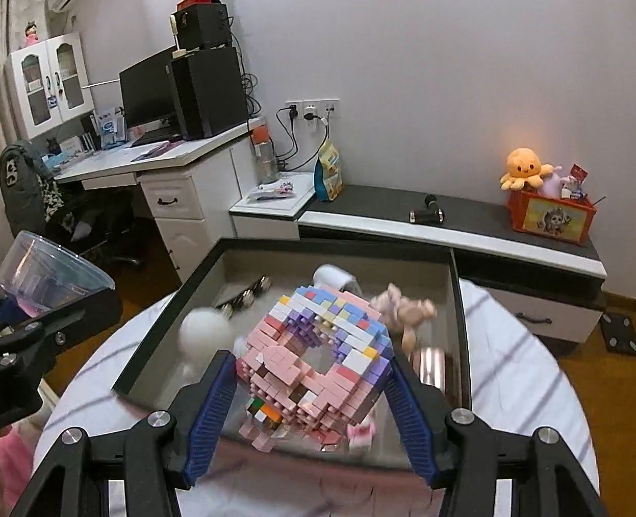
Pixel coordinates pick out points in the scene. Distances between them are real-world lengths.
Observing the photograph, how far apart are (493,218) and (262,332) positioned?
119.3cm

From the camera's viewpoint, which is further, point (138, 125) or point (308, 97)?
point (138, 125)

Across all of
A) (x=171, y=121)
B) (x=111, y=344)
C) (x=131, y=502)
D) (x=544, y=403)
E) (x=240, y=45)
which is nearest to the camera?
(x=131, y=502)

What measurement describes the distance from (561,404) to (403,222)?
36.03 inches

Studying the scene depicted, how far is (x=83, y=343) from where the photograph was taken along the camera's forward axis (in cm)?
126.6

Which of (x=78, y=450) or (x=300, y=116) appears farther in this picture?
(x=300, y=116)

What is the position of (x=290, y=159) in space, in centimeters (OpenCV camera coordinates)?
(-12.5, -46.5, 143.3)

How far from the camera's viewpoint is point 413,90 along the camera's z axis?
1.058m

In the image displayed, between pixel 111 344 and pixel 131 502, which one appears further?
pixel 111 344

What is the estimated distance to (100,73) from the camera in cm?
152.1

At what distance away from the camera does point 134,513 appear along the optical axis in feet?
0.122

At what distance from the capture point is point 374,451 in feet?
0.682

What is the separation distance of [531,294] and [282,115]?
49.04 inches

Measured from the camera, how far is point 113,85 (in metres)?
1.558

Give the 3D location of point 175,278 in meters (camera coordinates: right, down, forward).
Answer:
(-0.790, 0.103, 1.624)

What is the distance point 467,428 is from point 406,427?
22mm

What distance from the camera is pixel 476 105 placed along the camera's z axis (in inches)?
39.01

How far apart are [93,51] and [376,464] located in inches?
102.15

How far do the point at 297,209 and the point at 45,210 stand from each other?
1.369 metres

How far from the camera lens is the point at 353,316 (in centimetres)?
10.8

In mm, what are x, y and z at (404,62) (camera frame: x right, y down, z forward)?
(335, -754, 1004)

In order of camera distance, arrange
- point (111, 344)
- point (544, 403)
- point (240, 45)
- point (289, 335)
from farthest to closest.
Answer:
1. point (240, 45)
2. point (111, 344)
3. point (544, 403)
4. point (289, 335)

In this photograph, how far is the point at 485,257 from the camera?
0.933 m
